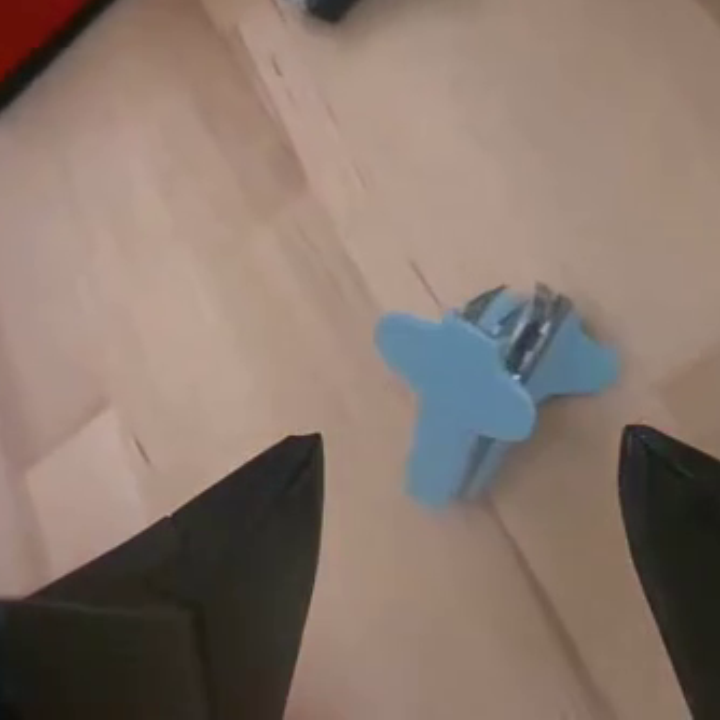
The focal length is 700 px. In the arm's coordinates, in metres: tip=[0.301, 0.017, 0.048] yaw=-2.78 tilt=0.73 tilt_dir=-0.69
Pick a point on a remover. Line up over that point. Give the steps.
Remover: at (496, 384)
Spot straight below the gripper: (564, 476)
Gap right in the picture ~ -0.003 m
Gap up in the picture ~ 0.015 m
Picture right, in the arm's axes = (cos(yaw), sin(yaw)) = (cos(-2.78), sin(-2.78)) = (-0.935, -0.354)
Picture up, in the arm's axes = (-sin(yaw), cos(yaw)) = (0.354, -0.935)
Move = gap right * picture right + gap up * picture up = -0.003 * (-0.935, -0.354) + 0.015 * (0.354, -0.935) = (0.008, -0.013) m
New position = tip + move = (0.301, 0.017) + (0.008, -0.013) = (0.309, 0.004) m
Length of the move = sqrt(0.008**2 + (-0.013)**2) = 0.015 m
Lined up to begin with (within 0.02 m)? 0.015 < 0.02, so yes
